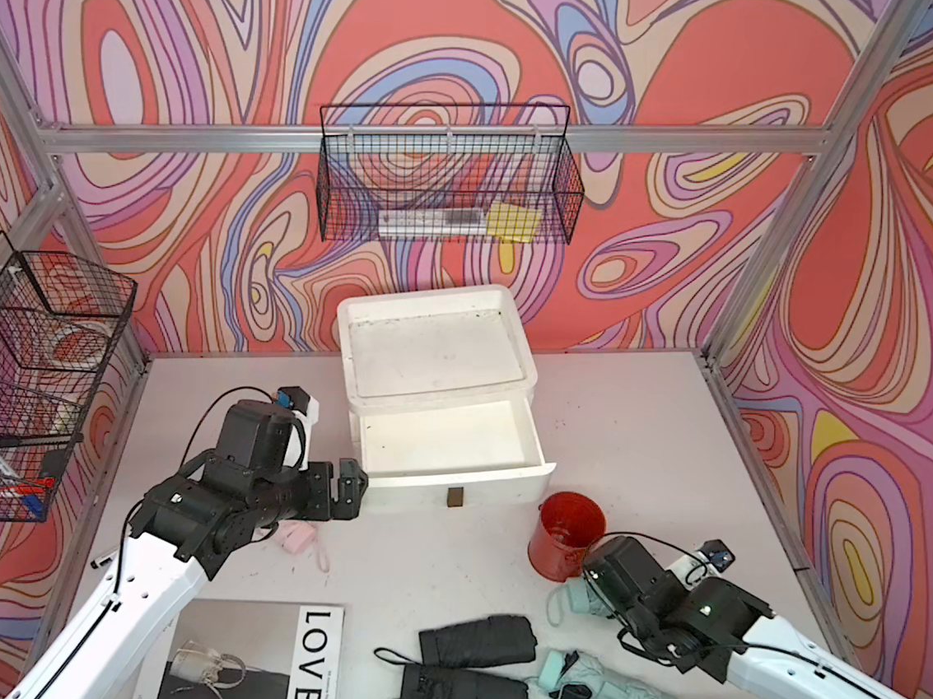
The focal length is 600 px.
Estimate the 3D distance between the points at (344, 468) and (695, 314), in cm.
88.2
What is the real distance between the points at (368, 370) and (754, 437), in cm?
77.6
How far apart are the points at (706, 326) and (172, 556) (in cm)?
113.8
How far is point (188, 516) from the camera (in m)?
0.495
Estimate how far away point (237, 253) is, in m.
1.091
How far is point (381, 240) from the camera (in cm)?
108.0
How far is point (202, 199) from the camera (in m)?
1.010
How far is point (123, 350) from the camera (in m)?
1.213
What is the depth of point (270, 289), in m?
1.153
